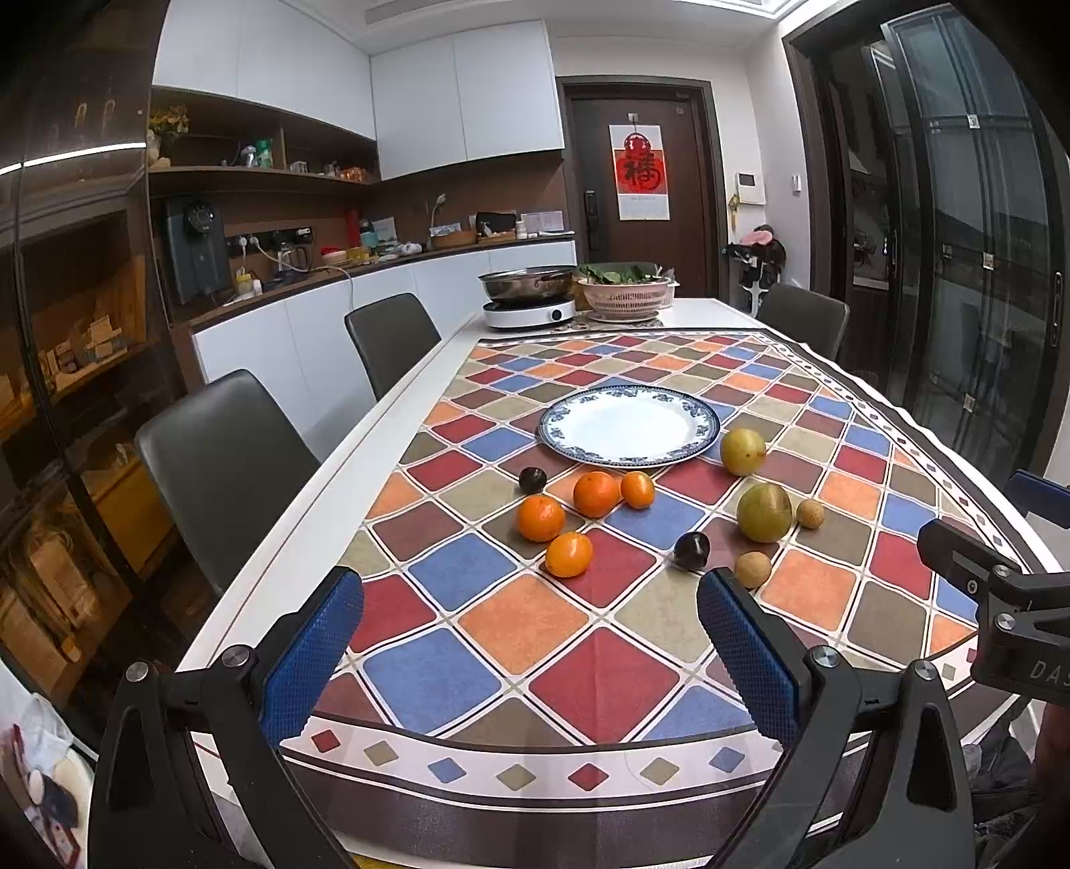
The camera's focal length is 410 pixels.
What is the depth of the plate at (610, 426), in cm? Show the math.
Actual size ≈ 21.8 cm
Edges: (539, 426), (719, 426)
Apparent size = 719 − 539 = 180 px
Depth = focal length × actual size / apparent size = 410 × 21.8 / 180 = 49.7 cm
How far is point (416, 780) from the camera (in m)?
0.164
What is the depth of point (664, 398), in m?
0.539
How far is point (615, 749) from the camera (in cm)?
17.7
